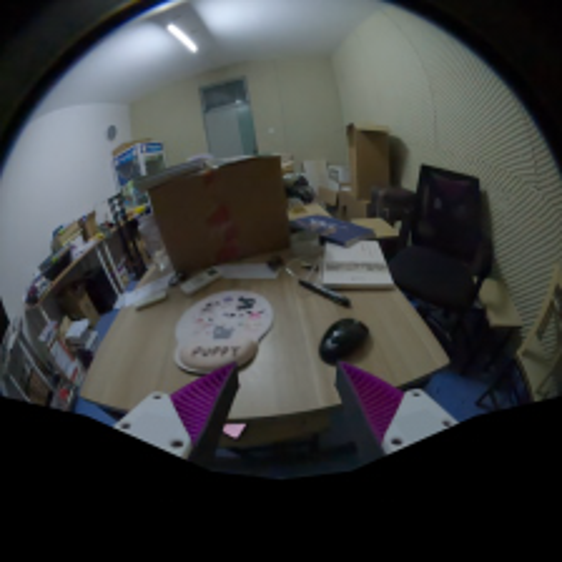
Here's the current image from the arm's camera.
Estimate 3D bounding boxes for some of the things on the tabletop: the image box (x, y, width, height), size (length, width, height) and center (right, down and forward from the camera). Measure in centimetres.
black computer mouse: [319, 319, 50, 45]; [8.8, 5.0, 3.9]; [10.4, 10.4, 35.6] cm

